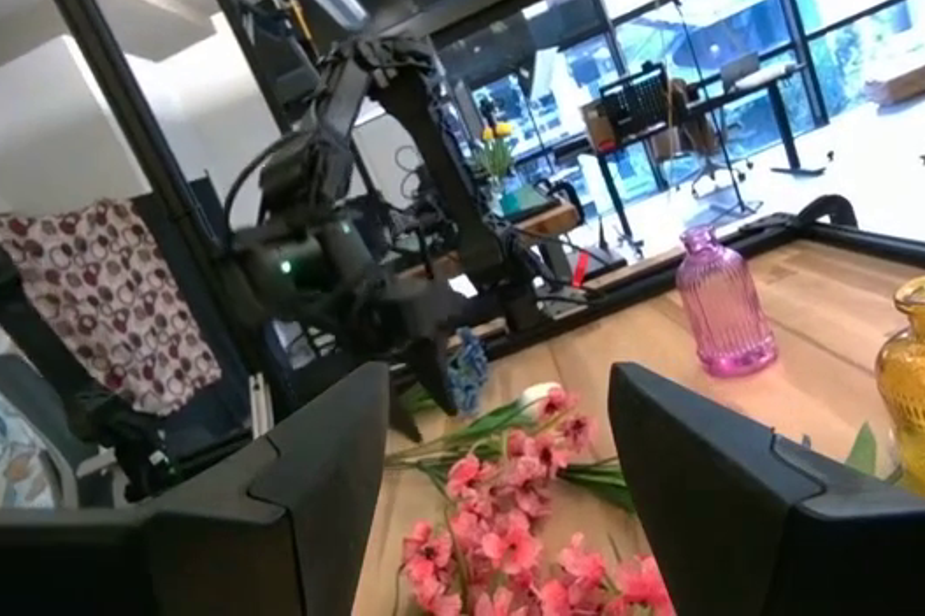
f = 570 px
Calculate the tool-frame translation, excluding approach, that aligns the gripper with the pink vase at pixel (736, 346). 9 in right / 6 in down
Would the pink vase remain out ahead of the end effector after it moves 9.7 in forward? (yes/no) Yes
